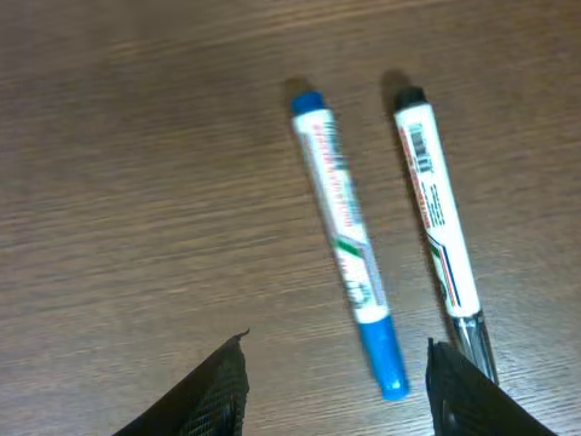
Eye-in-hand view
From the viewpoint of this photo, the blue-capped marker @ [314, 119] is 16.7 centimetres away.
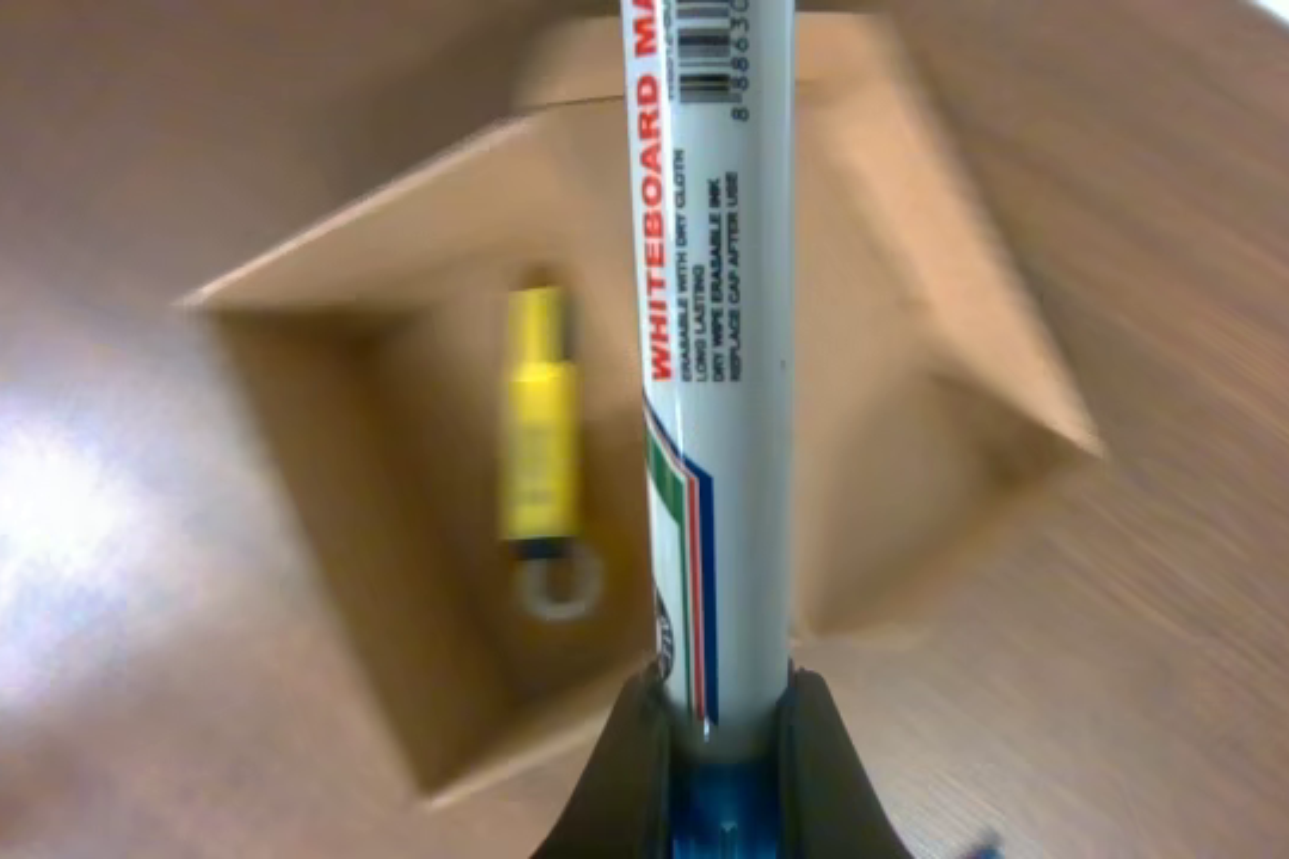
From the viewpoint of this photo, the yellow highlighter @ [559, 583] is 35.2 centimetres away.
